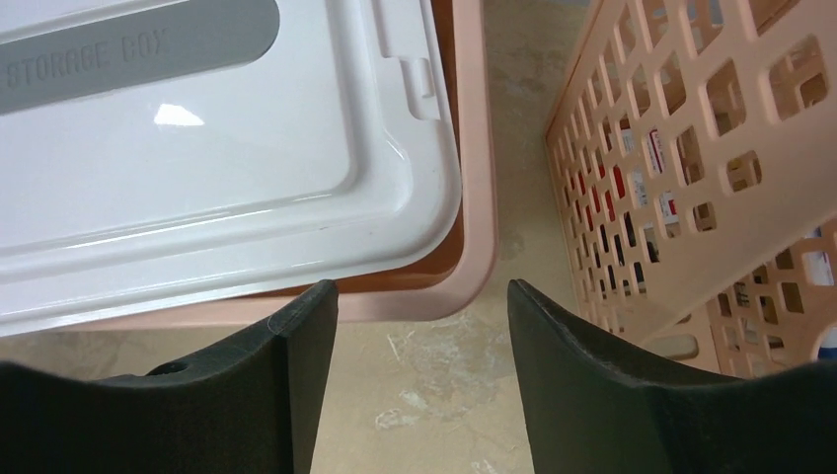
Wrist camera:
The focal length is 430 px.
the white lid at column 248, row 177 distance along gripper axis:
1.8 inches
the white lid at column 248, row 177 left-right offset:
left: 2.7 inches
